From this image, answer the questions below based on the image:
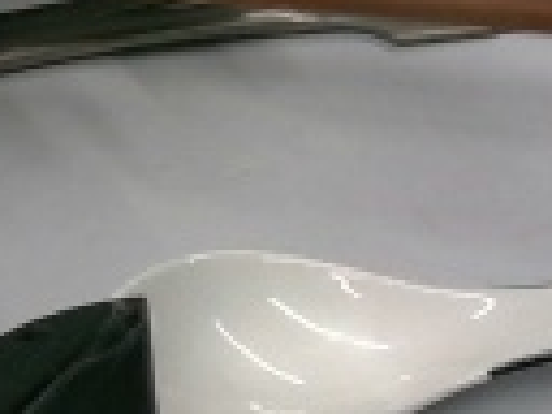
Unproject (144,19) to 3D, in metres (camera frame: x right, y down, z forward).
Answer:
(-0.034, -0.052, 0.281)

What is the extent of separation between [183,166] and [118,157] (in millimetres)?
19

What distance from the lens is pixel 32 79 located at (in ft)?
0.926

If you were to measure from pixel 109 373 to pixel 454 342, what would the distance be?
0.086 m

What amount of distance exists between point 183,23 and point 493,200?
4.51 inches

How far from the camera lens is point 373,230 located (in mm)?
199

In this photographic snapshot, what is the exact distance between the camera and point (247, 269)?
0.578ft

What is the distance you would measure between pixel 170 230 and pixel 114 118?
50 millimetres

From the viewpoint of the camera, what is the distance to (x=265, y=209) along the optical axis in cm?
21.5

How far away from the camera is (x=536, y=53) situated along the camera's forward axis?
22.5 cm

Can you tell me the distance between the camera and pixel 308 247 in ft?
0.661

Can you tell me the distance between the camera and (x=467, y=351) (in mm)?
153

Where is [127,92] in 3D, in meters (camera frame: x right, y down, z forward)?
(-0.037, -0.030, 0.264)

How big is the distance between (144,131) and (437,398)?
0.406 ft

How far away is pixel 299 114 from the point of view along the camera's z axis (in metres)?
0.236

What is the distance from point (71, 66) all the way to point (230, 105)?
0.187 ft

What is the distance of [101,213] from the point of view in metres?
0.231

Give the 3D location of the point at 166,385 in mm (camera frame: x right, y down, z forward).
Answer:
(-17, 30, 162)
